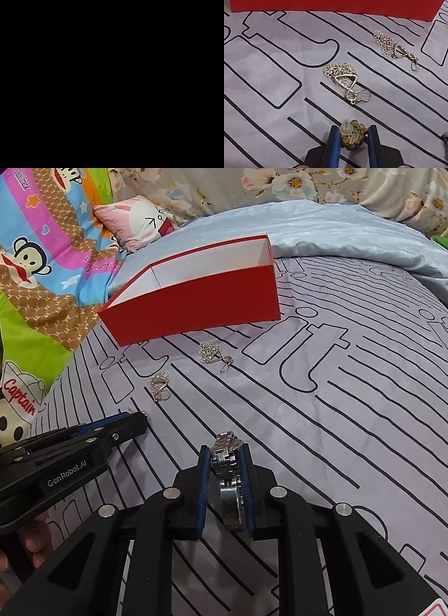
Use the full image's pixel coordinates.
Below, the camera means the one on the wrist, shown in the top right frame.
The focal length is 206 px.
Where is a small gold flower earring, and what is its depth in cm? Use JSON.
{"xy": [353, 134], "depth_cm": 13.0}
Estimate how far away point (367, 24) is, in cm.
19.9
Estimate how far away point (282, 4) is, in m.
0.178
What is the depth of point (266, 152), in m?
0.113
